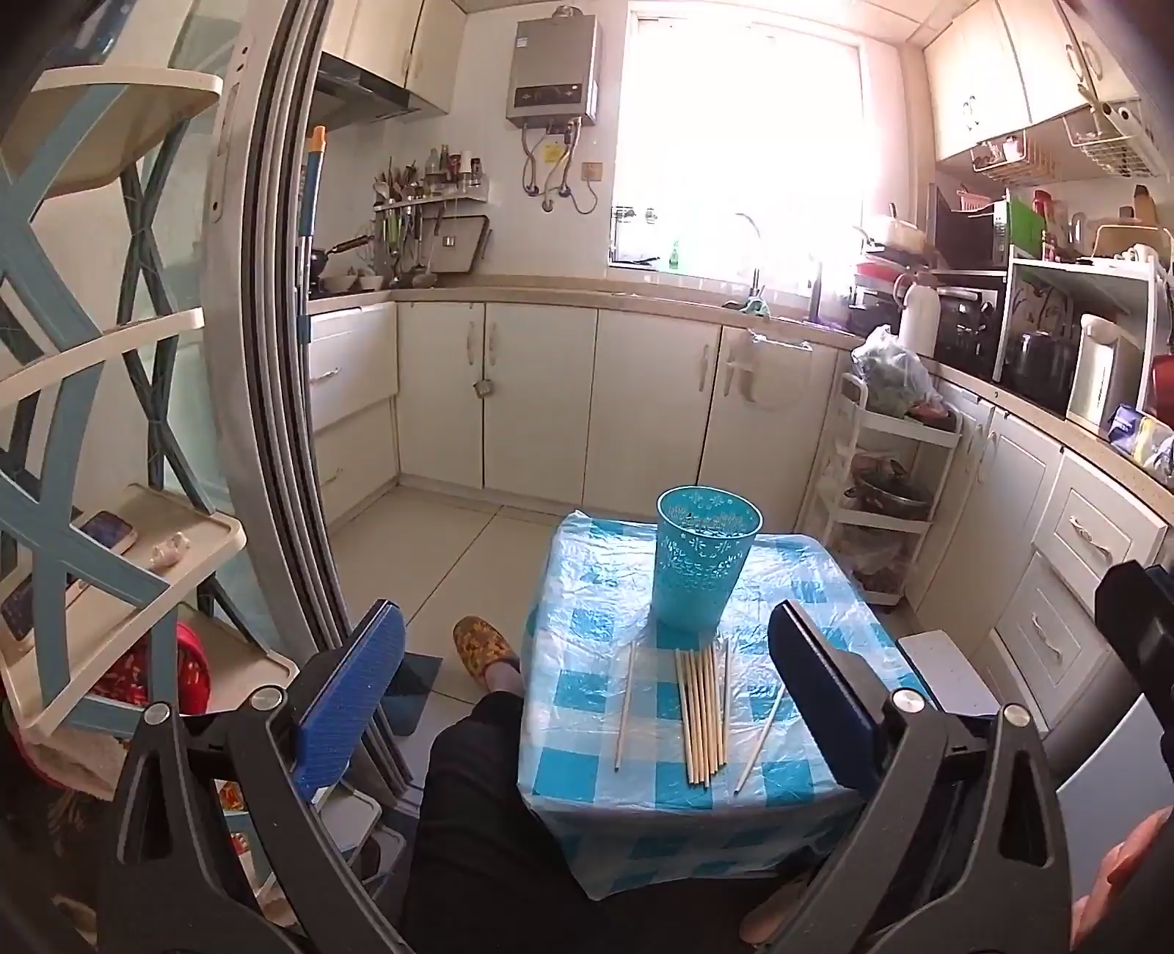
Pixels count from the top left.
- Estimate depth: the teal basket.
a) 27.7 cm
b) 53.0 cm
c) 14.5 cm
- b
- What's the physical length of the teal basket?
a) 19.4 cm
b) 29.3 cm
c) 44.2 cm
d) 12.9 cm
- a
- Using depth, how far is the teal basket at pixel (682, 584) from the shelf rack at pixel (853, 415)?
a) 41.4 cm
b) 167.7 cm
c) 83.3 cm
d) 20.5 cm
- c
